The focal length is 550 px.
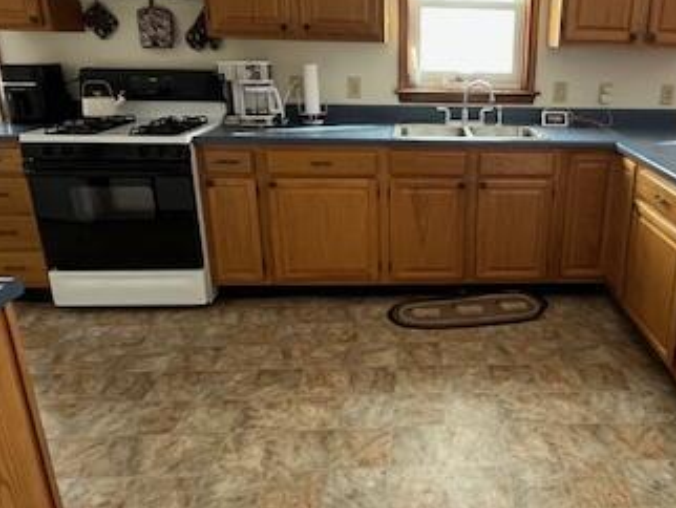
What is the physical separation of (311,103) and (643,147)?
1.85 meters

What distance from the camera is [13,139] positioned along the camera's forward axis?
3.15 m

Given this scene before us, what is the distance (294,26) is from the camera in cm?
298

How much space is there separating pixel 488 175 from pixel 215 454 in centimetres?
177

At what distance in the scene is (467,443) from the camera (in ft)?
6.75

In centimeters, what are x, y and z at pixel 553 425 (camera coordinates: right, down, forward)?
(85, 67, 209)

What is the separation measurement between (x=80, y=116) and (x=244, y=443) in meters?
2.30

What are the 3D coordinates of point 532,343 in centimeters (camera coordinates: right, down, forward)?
(96, 44, 262)

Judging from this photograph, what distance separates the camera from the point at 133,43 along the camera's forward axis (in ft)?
11.4

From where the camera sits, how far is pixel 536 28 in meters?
3.04

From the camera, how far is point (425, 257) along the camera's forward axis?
3.05 m

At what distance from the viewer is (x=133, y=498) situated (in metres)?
2.05

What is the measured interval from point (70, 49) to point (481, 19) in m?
2.40

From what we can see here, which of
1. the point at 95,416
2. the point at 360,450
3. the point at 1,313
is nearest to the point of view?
the point at 1,313

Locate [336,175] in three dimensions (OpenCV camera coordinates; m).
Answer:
(0.02, -0.42, 2.96)

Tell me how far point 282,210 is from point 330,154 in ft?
1.35

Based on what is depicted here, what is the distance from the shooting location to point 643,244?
2366mm

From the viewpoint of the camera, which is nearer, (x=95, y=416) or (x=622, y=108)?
(x=95, y=416)

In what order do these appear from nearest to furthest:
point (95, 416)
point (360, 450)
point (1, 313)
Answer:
point (1, 313)
point (360, 450)
point (95, 416)

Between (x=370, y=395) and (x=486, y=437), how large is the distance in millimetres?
534

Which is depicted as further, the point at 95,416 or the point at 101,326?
the point at 101,326

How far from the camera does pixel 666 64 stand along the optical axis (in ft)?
9.75

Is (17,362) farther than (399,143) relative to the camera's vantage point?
No
